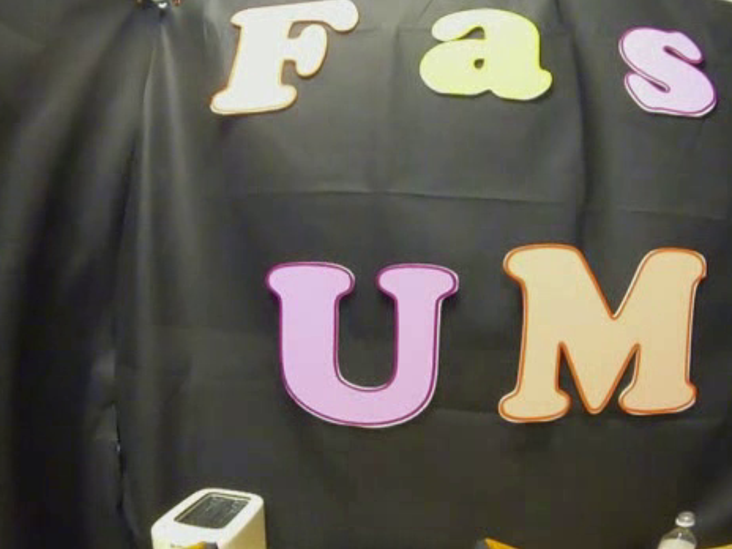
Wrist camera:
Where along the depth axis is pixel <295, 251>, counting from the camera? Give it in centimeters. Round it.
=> That's 84 centimeters.
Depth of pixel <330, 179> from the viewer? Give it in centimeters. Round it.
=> About 84 centimeters from the camera.
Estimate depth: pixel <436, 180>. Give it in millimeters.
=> 806 millimeters or so.
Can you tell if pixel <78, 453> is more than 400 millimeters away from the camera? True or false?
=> True
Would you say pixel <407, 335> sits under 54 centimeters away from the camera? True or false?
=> False
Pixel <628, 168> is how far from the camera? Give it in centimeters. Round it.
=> Approximately 75 centimeters.
